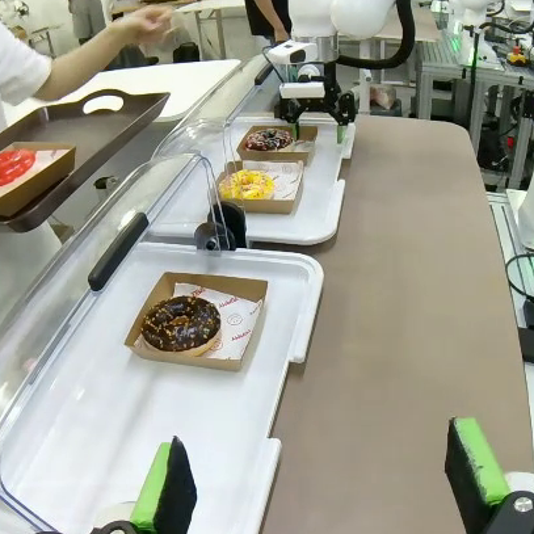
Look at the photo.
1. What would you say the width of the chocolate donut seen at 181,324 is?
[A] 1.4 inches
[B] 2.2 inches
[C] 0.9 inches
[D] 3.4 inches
[D]
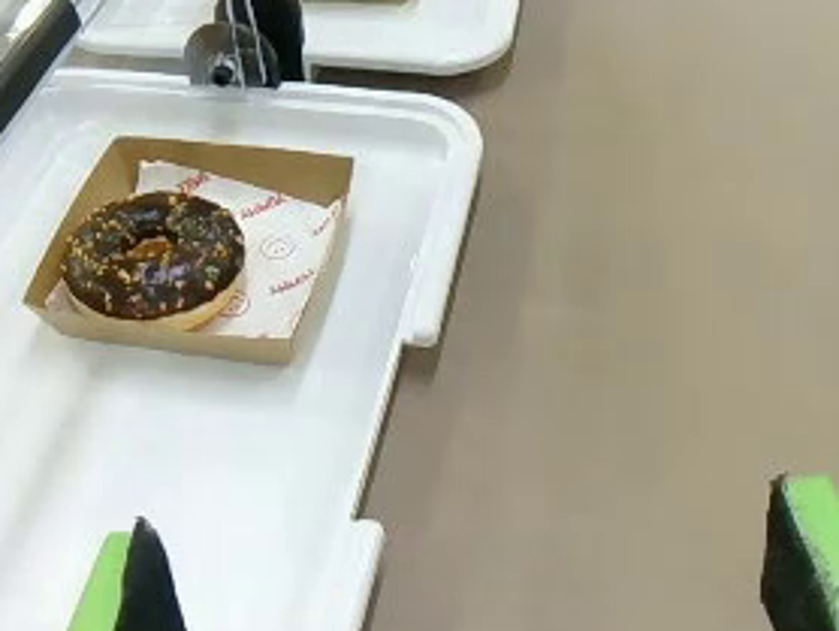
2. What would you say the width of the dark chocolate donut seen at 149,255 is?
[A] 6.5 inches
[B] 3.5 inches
[B]
